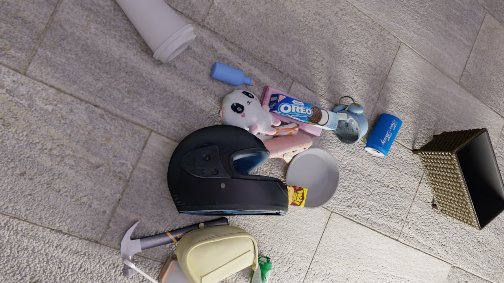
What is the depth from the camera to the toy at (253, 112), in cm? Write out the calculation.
Edges: (221, 101), (280, 123)
Actual span across the line of sight ≈ 17.9 cm
Span in pixels = sqrt((280 - 221)^2 + (123 - 101)^2) = 63 px
Focal length ≈ 360 px
Depth = focal length * actual span / span in pixels = 360 * 17.9 / 63 = 102.3 cm
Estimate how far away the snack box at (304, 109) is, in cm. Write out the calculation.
Edges: (269, 100), (337, 122)
Actual span across the line of sight ≈ 22.1 cm
Span in pixels = sqrt((337 - 269)^2 + (122 - 100)^2) = 71 px
Depth = focal length * actual span / span in pixels = 360 * 22.1 / 71 = 112.1 cm
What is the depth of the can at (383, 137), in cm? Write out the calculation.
Edges: (392, 115), (372, 155)
Actual span across the line of sight ≈ 15.7 cm
Span in pixels = sqrt((392 - 372)^2 + (155 - 115)^2) = 45 px
Depth = focal length * actual span / span in pixels = 360 * 15.7 / 45 = 125.6 cm
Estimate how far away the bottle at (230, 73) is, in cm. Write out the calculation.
Edges: (211, 68), (254, 84)
Actual span across the line of sight ≈ 13.3 cm
Span in pixels = sqrt((254 - 211)^2 + (84 - 68)^2) = 46 px
Depth = focal length * actual span / span in pixels = 360 * 13.3 / 46 = 104.1 cm
